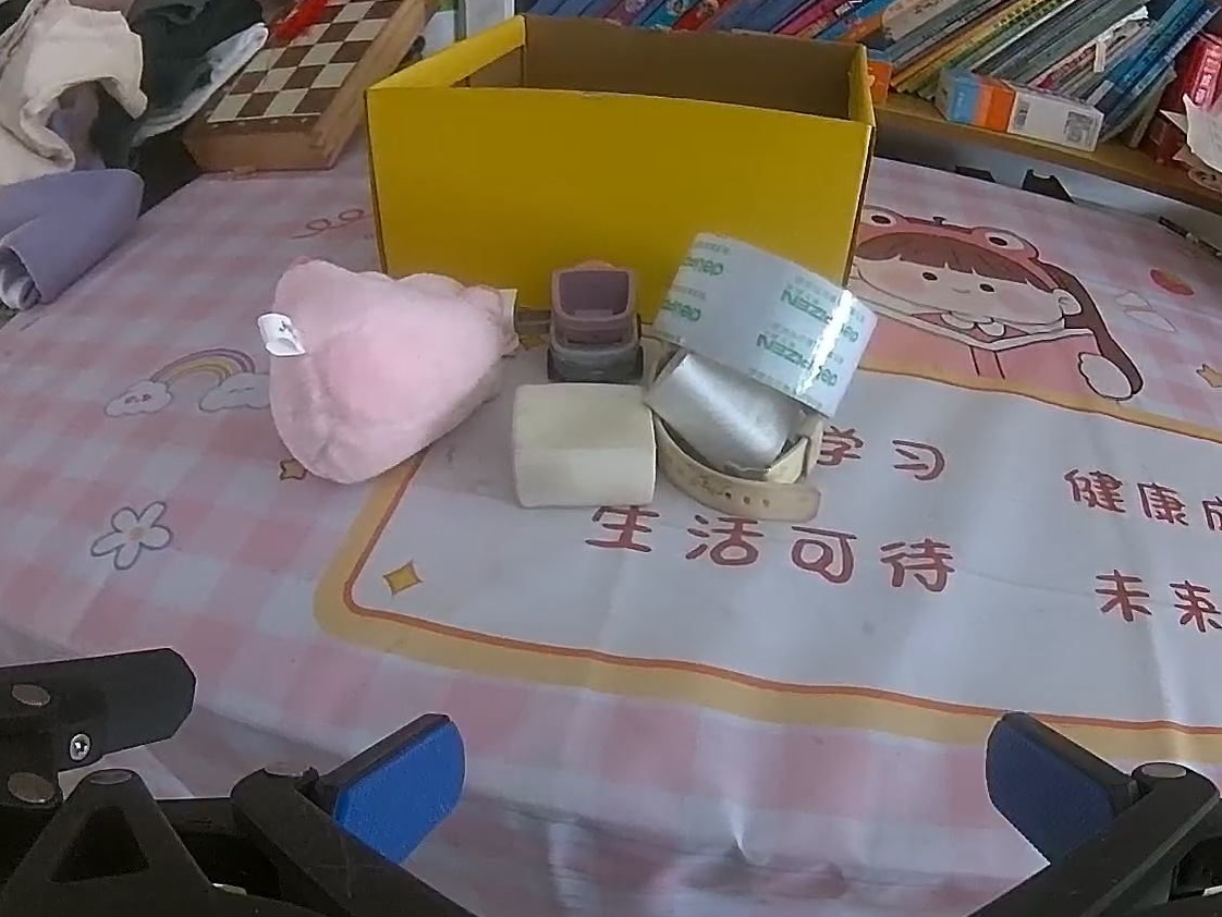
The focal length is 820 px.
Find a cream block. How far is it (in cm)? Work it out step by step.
Position in the image: (583, 447)
Edge pixels: (511, 445), (656, 445)
Apparent size = 656 − 511 = 145 px
Actual size ≈ 5.2 cm
Depth = focal length × actual size / apparent size = 820 × 5.2 / 145 = 29.4 cm
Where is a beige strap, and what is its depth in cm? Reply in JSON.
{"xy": [742, 491], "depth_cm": 29.8}
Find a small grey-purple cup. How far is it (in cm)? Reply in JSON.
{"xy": [594, 327], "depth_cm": 33.2}
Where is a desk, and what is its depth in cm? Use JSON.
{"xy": [967, 675], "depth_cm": 26.3}
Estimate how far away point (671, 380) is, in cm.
29.1
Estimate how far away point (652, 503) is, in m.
0.31
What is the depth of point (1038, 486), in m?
0.34
